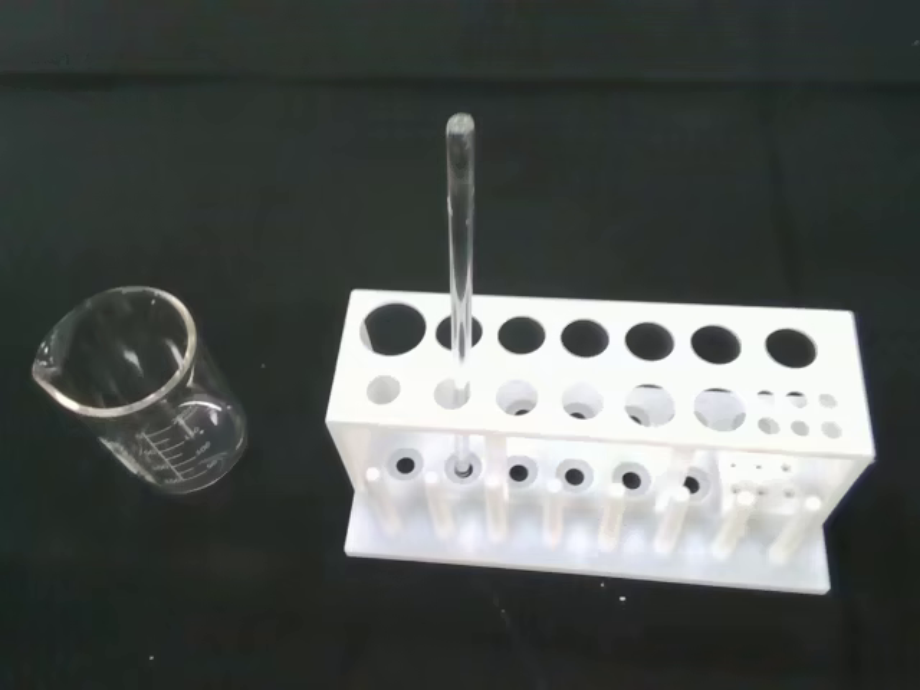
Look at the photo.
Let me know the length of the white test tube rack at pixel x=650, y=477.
Around 22.4 cm.

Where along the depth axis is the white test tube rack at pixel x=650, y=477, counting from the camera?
Around 44.4 cm.

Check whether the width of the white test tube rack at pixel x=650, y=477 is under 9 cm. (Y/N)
N.

